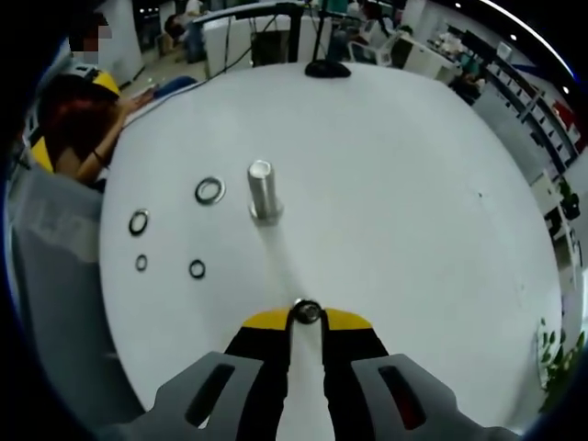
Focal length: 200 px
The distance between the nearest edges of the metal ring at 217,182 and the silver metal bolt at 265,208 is 4cm.
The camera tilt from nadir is 25°.
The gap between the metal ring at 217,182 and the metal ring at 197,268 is 6cm.
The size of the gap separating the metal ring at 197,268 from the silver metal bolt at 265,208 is 7cm.
